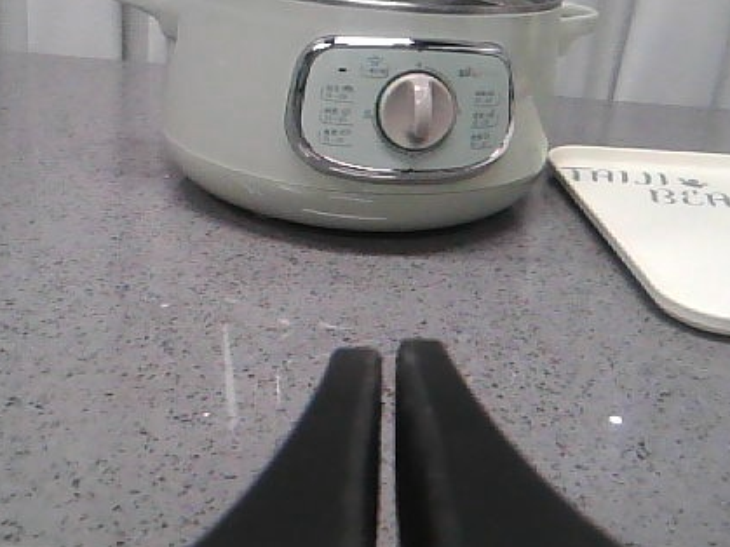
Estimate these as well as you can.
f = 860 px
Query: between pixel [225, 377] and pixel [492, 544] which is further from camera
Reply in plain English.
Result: Ranking pixel [225, 377] and pixel [492, 544] by depth, the farther comes out as pixel [225, 377].
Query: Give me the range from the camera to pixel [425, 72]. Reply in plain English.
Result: The photo places pixel [425, 72] at a depth of 425 mm.
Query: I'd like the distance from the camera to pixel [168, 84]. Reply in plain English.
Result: In camera coordinates, pixel [168, 84] has a depth of 501 mm.
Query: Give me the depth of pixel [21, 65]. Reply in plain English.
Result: From the lens, pixel [21, 65] is about 786 mm away.
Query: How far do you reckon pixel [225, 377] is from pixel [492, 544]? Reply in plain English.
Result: The vector from pixel [225, 377] to pixel [492, 544] has a length of 292 mm.
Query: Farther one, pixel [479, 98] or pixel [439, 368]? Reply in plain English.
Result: From the camera's viewpoint, the farther of pixel [479, 98] and pixel [439, 368] is pixel [479, 98].
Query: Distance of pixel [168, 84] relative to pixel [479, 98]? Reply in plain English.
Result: Between pixel [479, 98] and pixel [168, 84], the distance is 187 mm.
